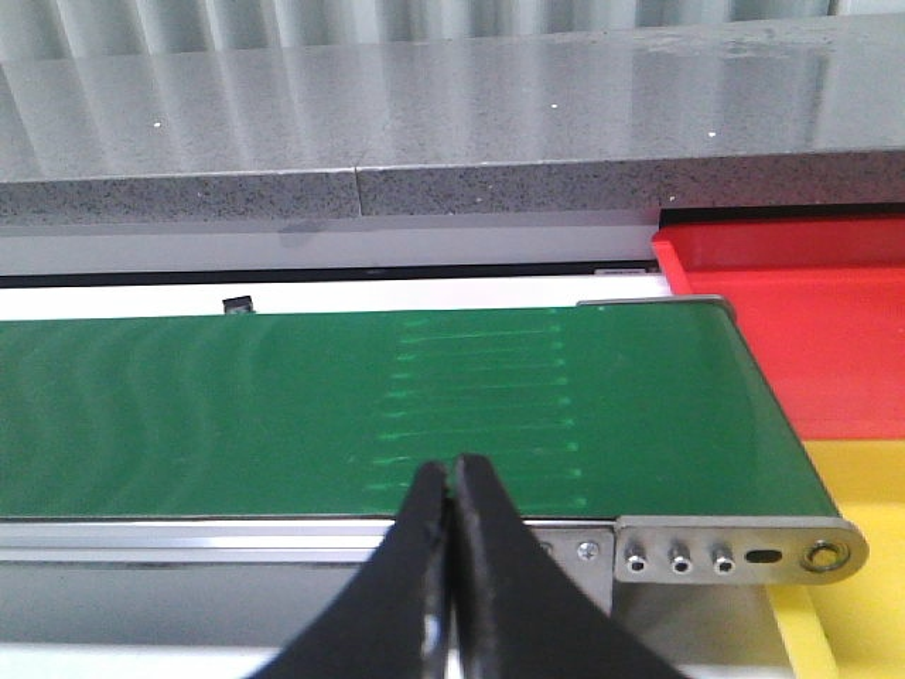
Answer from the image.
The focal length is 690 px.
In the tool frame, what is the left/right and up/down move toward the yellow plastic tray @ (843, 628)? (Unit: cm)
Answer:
It's 14.8 centimetres to the right and 13.3 centimetres down in the gripper's frame.
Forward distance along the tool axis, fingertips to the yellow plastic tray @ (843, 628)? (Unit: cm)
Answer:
11.4 centimetres in the pointing direction.
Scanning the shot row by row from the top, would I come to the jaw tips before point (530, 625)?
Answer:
Yes.
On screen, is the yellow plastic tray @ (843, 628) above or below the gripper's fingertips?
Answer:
The yellow plastic tray @ (843, 628) appears below the gripper's fingertips in the picture.
